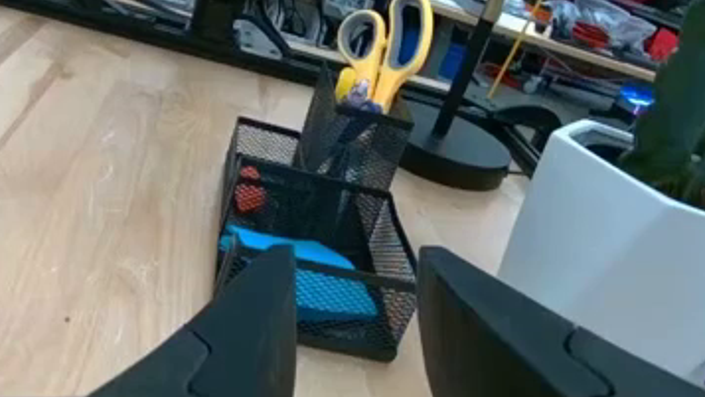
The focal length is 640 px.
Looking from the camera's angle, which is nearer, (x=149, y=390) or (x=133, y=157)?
(x=149, y=390)

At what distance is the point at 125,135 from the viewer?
48.7cm

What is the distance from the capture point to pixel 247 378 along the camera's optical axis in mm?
62

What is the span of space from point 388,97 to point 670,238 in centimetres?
20.9

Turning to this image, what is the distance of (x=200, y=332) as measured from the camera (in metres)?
0.072

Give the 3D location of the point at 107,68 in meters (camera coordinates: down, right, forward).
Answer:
(-0.126, -0.238, 0.591)

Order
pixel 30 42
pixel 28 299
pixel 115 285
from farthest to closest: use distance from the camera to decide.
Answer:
pixel 30 42 > pixel 115 285 > pixel 28 299

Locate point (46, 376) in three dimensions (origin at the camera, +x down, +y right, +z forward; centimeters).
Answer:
(7.8, -13.5, 27.2)

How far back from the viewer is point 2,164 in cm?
39.4

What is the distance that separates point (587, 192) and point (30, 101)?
1.337 feet

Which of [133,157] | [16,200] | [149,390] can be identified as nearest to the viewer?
[149,390]

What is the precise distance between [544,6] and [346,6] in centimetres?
84.2

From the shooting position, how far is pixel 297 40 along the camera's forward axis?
2.826 feet

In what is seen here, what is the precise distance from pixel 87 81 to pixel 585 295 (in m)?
0.438

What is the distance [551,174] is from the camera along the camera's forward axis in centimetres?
35.6

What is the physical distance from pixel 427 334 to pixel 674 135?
28.2 cm

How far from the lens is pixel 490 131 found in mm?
803

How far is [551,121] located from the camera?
817 millimetres

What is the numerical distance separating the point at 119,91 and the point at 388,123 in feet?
0.909

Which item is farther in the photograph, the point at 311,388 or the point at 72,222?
the point at 72,222

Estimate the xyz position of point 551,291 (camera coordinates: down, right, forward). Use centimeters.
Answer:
(4.8, 10.4, 35.1)

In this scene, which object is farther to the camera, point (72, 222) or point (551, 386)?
point (72, 222)

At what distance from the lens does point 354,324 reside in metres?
0.355
